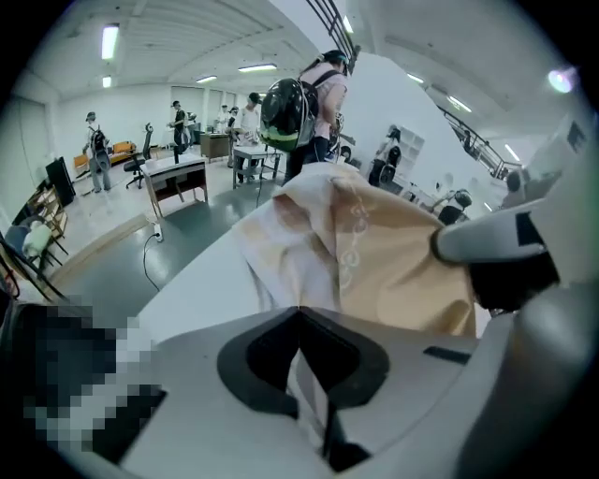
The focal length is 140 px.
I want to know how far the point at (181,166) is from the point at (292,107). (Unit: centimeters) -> It comes to 112.8 cm.
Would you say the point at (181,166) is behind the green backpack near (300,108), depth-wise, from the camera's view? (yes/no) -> yes
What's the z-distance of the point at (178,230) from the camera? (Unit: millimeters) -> 1027 mm, roughly.
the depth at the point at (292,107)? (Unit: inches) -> Depth: 22.3 in.
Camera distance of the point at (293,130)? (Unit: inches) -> Depth: 26.2 in.
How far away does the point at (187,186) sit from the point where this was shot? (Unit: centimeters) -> It's about 132.6 cm away.
